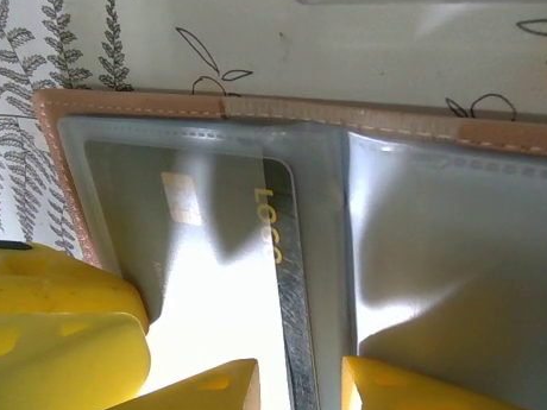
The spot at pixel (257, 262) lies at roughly 3.7 in from the camera.
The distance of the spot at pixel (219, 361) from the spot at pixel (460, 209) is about 3.0 in.
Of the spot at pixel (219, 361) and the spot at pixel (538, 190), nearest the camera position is the spot at pixel (538, 190).
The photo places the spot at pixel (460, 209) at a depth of 2.7 in.
